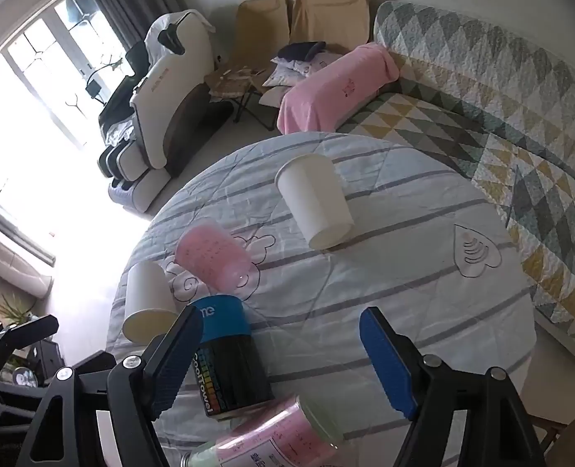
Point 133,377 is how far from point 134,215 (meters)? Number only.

1.87

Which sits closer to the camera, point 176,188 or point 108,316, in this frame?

point 108,316

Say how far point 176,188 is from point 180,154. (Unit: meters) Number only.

0.24

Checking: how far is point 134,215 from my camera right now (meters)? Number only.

1.60

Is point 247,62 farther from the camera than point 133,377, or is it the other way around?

point 247,62

